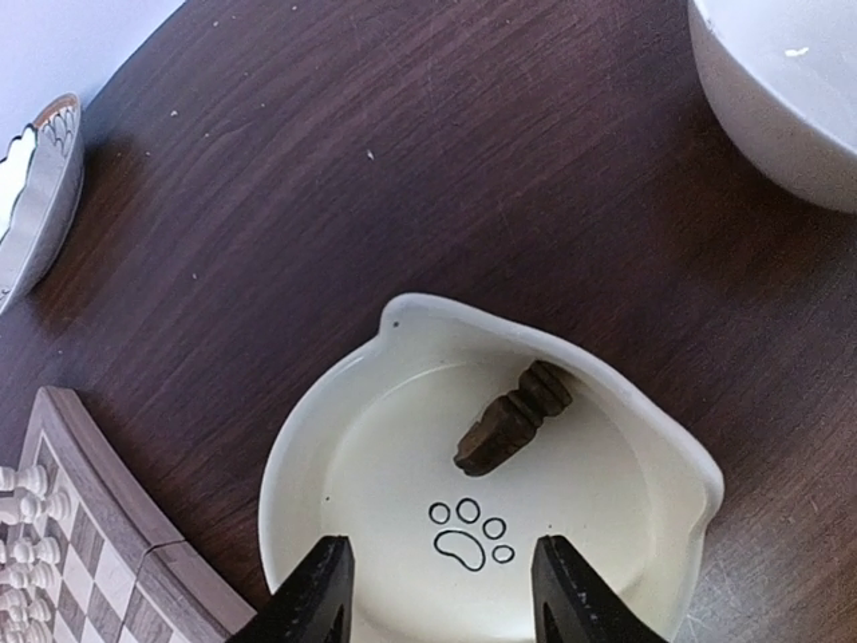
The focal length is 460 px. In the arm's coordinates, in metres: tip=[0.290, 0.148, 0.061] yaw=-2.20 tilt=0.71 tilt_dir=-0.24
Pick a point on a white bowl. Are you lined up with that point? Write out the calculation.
White bowl: pixel (611, 476)
Going straight down, the gripper lands at: (485, 522)
Gap right in the picture ≈ 0.039 m
Gap up in the picture ≈ 0.013 m
Picture right, in the arm's axes = (cos(yaw), sin(yaw)) = (cos(-2.20), sin(-2.20)) = (-0.589, -0.808)
Picture up, in the arm's axes = (-sin(yaw), cos(yaw)) = (0.808, -0.589)
Move = gap right × picture right + gap up × picture up = 0.039 × (-0.589, -0.808) + 0.013 × (0.808, -0.589) = (-0.012, -0.039) m
Target = tip + move = (0.290, 0.148) + (-0.012, -0.039) = (0.278, 0.109) m
Length of the move = √((-0.012)² + (-0.039)²) = 0.041 m
Lined up (within 0.02 m)? 0.041 ≥ 0.02, so no
